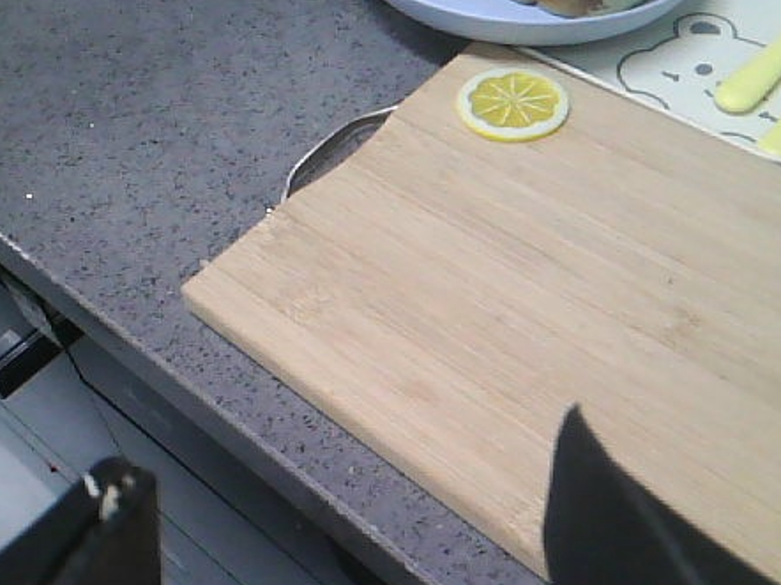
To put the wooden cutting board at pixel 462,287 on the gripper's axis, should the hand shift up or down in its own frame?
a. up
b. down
b
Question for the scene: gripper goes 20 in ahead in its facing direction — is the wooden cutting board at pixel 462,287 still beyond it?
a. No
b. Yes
a
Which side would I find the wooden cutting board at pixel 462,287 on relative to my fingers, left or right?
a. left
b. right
b
